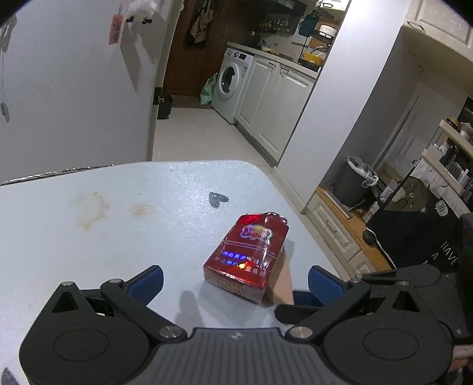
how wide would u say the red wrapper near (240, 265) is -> 5.2 cm
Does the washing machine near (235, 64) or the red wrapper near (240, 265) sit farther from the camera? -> The washing machine
